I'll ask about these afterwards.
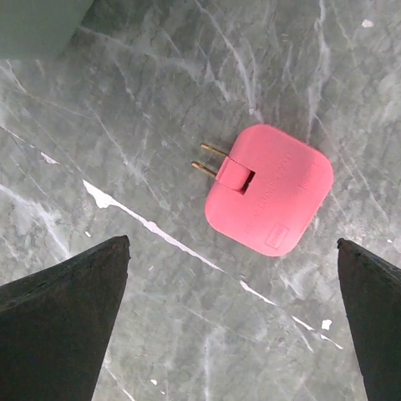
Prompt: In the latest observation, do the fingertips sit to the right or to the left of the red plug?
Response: Left.

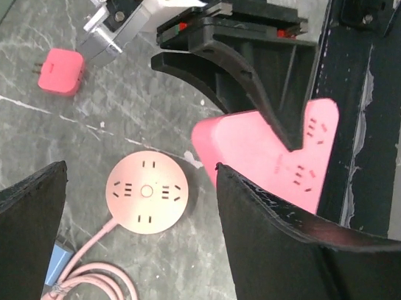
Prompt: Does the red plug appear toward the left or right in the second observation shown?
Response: Left.

